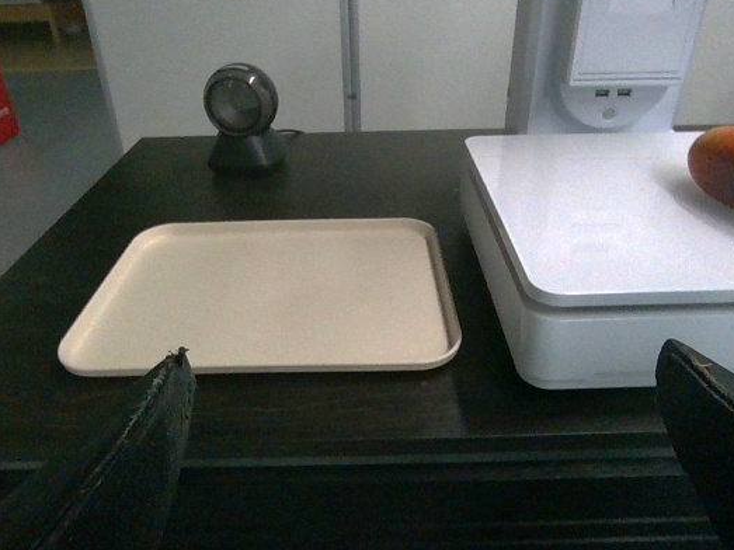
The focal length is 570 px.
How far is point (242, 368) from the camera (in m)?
0.404
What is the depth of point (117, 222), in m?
0.627
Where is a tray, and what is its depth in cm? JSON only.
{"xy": [263, 296], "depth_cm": 48.9}
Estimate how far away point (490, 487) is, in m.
0.367
